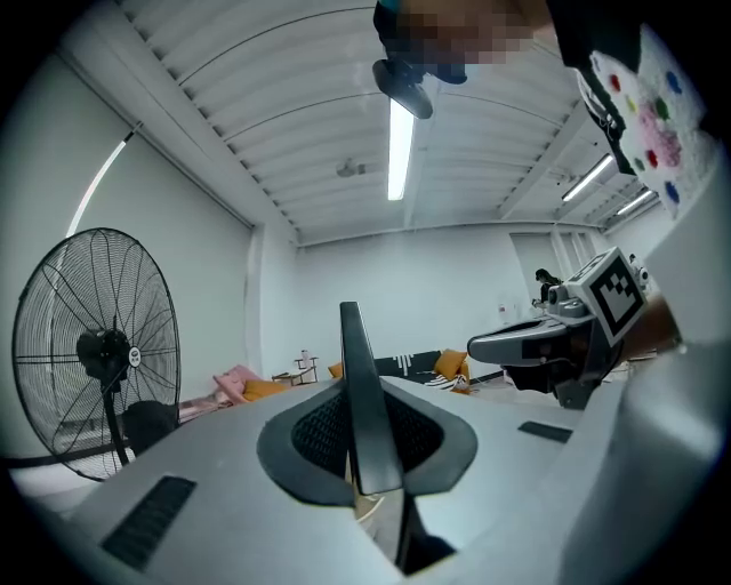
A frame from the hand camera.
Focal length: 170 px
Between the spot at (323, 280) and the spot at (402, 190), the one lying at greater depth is the spot at (323, 280).
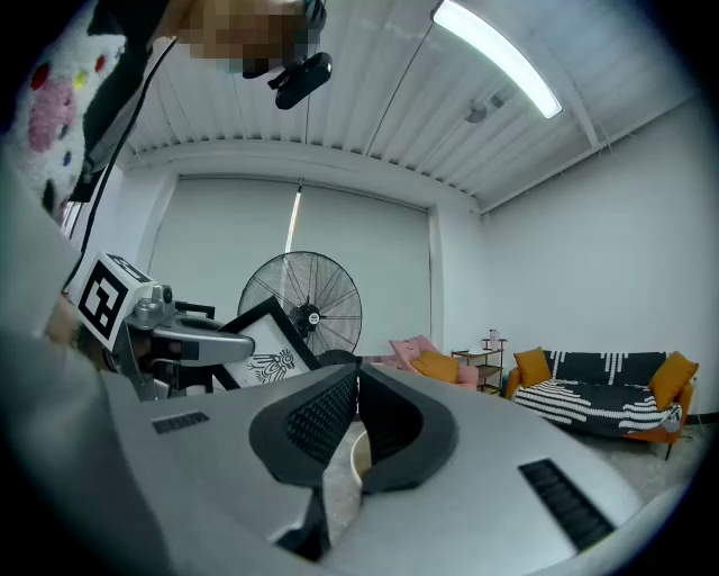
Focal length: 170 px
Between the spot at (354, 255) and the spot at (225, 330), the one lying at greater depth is the spot at (354, 255).
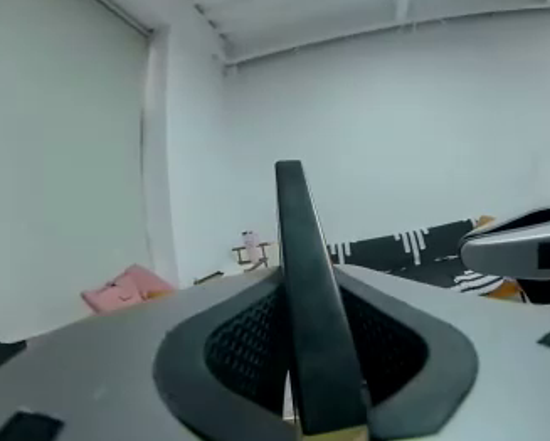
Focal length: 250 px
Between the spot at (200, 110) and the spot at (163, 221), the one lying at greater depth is the spot at (200, 110).
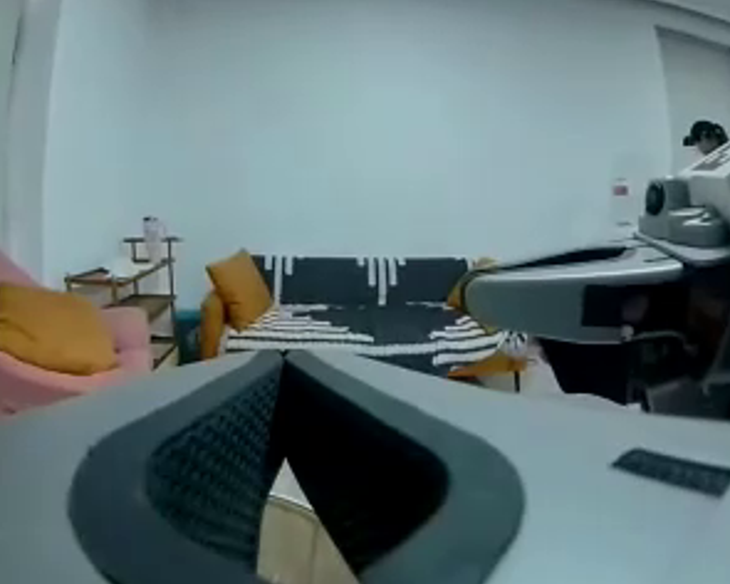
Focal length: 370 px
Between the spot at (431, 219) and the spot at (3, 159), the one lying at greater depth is the spot at (431, 219).
